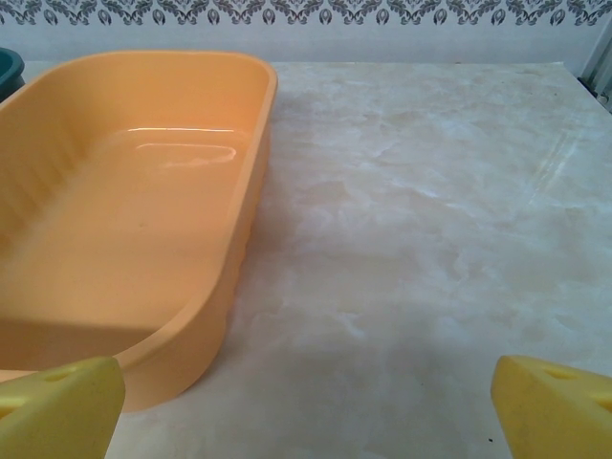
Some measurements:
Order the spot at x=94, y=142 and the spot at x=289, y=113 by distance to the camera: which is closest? I'd say the spot at x=94, y=142.
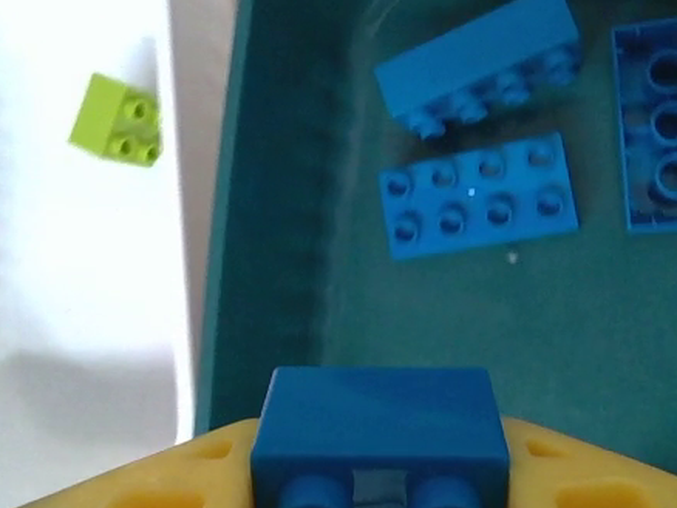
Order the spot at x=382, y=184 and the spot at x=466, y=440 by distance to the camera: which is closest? I'd say the spot at x=466, y=440.
